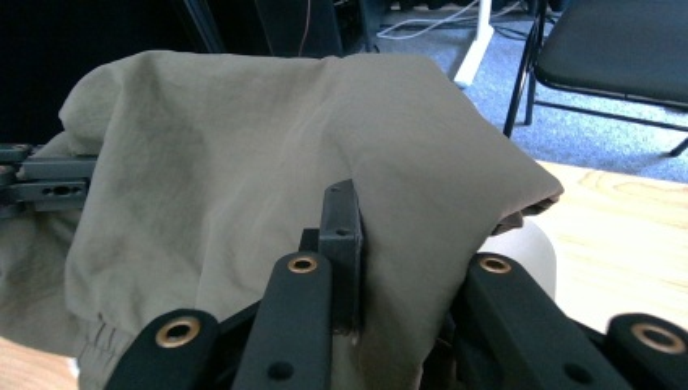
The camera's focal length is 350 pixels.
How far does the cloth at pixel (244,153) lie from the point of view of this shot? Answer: 16.7 cm.
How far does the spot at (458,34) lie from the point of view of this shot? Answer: 175.9 cm.
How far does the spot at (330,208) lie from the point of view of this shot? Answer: 8.6 cm.
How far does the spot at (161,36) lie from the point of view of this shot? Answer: 124.2 cm.
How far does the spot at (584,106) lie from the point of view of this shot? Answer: 126.6 cm.
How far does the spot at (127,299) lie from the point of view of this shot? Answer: 14.8 cm.
